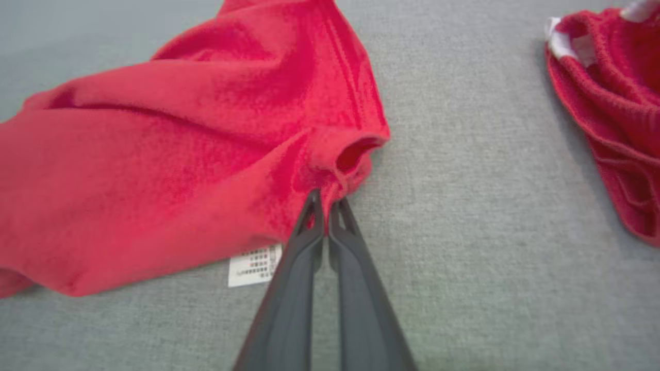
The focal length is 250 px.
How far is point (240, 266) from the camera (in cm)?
11.8
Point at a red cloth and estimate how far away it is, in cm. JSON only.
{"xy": [154, 170], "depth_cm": 12.5}
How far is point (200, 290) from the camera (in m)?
0.116
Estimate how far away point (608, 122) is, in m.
0.109
